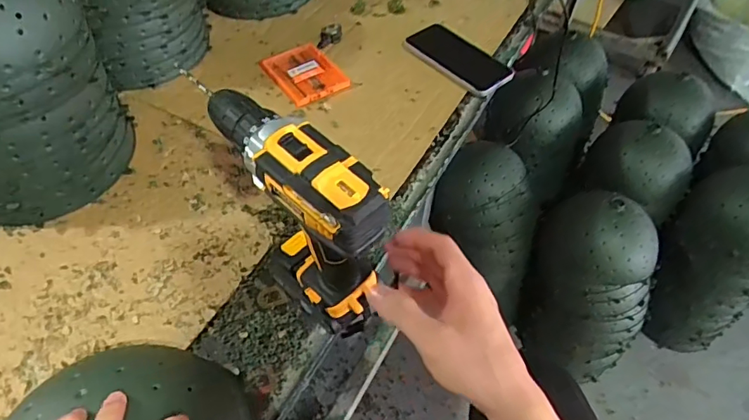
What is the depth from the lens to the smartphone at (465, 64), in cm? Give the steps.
Edges: (415, 32), (500, 86)
Real span across the view: about 15.2 cm
Span in pixels = sqrt((500 - 415)^2 + (86 - 32)^2) = 101 px
Focal length: about 510 px
Distance = focal length * real span / span in pixels = 510 * 15.2 / 101 = 76.8 cm
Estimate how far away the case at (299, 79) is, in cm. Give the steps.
Edges: (259, 63), (351, 84)
Real span across the view: about 13.8 cm
Span in pixels = sqrt((351 - 259)^2 + (84 - 63)^2) = 94 px
Distance = focal length * real span / span in pixels = 510 * 13.8 / 94 = 74.9 cm
